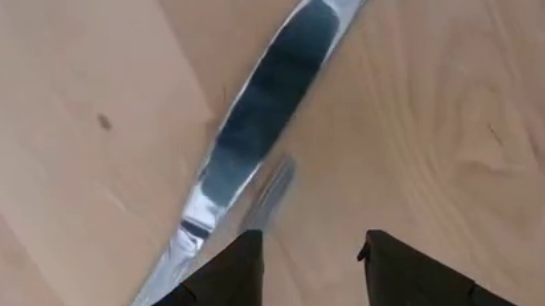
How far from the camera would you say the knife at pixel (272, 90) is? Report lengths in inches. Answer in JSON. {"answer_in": 5.7}
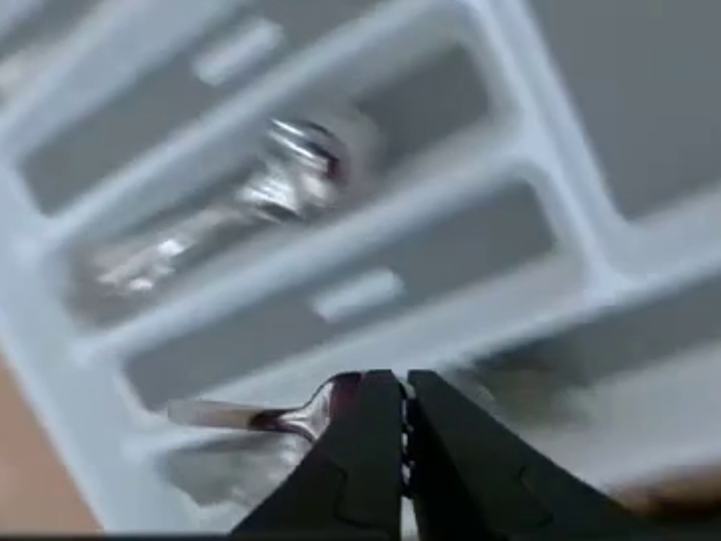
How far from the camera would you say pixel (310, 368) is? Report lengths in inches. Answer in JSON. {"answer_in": 12.1}
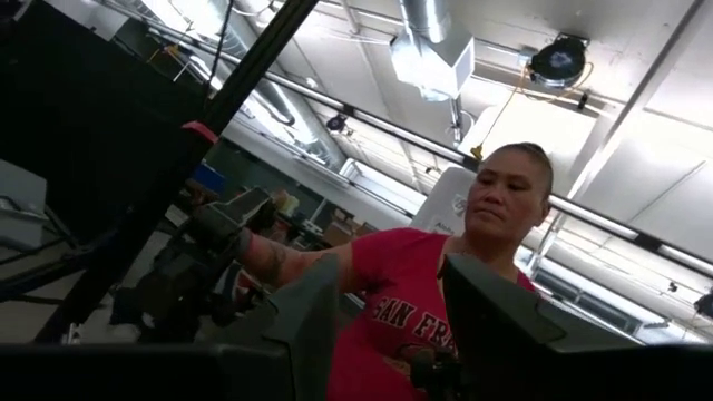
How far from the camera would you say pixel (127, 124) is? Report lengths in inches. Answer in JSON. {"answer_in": 108.9}
